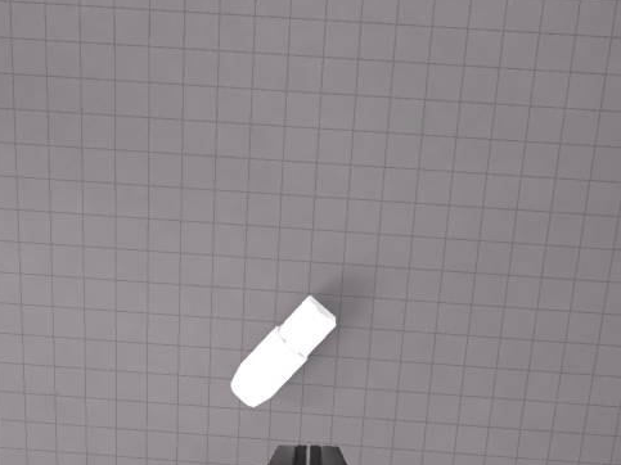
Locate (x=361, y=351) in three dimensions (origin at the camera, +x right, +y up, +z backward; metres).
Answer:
(0.018, -0.041, -0.157)

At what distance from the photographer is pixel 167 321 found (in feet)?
0.52

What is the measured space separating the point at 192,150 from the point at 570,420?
0.528 ft

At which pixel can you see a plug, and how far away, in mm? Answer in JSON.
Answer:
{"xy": [282, 352], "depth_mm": 145}

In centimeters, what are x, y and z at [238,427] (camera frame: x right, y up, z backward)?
(-2.6, -7.0, -16.4)

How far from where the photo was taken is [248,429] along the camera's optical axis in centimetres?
16.4

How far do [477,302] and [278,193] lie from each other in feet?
0.25

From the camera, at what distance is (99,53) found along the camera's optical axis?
5.68 inches

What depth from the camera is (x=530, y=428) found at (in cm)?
15.9

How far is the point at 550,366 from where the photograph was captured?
6.08 inches

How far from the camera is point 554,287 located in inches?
5.89

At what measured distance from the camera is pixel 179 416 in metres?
0.17

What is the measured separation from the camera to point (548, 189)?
14.4 cm
